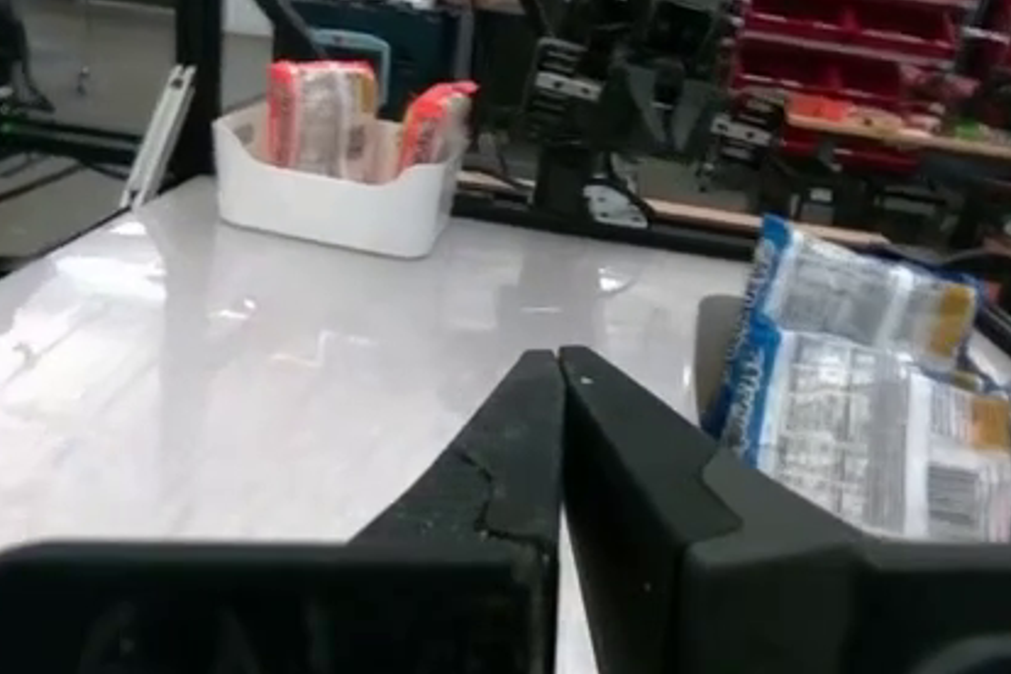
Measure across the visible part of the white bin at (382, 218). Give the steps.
Physical size ≈ 18.9 cm
Edges: (216, 158), (451, 206)
Apparent size = sqrt((451 - 216)^2 + (206 - 158)^2) = 240 px
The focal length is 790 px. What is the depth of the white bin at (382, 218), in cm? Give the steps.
Distance from the camera = focal length * physical size / apparent size = 790 * 18.9 / 240 = 62.2 cm
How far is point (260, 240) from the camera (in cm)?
62.7
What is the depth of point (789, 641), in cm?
4.3
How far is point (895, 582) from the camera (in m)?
0.035
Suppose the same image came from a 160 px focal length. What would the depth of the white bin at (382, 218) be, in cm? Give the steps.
Distance from the camera = focal length * physical size / apparent size = 160 * 18.9 / 240 = 12.6 cm
